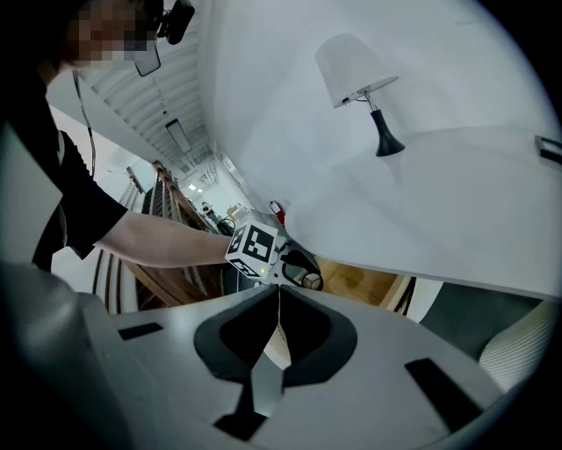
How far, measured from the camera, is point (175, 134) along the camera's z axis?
5.226 ft

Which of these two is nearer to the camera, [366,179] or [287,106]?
[366,179]

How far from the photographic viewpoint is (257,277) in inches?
8.24

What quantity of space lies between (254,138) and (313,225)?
141.5cm

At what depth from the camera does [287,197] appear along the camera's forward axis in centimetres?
165.5

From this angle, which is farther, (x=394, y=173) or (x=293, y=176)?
(x=293, y=176)

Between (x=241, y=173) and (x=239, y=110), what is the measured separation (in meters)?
1.63

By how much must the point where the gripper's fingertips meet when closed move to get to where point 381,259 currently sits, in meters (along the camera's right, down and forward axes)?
(0.119, -0.010, 0.016)

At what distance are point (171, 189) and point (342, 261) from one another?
2966 mm

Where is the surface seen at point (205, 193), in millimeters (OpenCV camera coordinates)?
(-2363, -869, 3859)

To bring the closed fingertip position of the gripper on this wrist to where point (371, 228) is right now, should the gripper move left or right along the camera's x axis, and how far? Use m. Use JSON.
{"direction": "right", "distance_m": 0.137}

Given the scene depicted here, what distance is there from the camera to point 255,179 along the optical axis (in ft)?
7.20

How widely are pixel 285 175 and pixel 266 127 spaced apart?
50.3 cm

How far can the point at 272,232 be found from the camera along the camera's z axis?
249mm

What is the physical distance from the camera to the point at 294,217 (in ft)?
1.15

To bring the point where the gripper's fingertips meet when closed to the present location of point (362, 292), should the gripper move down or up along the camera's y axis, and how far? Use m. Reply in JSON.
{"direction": "down", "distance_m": 0.138}

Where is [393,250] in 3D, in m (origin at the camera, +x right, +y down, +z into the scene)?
(0.127, 0.033, 0.120)

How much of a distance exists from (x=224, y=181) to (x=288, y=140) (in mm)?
3665

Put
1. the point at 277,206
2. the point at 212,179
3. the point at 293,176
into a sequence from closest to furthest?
the point at 293,176, the point at 277,206, the point at 212,179

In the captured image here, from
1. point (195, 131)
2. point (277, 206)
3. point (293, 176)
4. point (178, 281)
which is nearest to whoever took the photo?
point (178, 281)

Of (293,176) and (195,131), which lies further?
(195,131)

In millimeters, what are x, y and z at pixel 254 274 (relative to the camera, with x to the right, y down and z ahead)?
(-43, 90, 210)

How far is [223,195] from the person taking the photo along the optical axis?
13.231 feet

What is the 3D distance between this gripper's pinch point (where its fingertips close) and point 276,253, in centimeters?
14.7

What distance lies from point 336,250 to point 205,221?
3043mm

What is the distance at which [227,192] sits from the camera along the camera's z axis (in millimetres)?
4071

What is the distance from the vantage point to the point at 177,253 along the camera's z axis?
0.729ft
